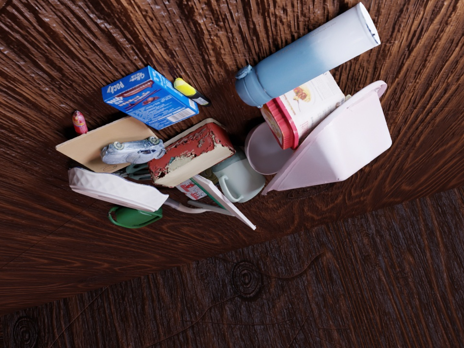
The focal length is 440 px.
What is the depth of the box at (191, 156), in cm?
89.3
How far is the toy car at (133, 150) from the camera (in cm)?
82.6
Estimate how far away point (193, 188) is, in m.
1.15
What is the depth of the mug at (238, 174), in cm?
96.9
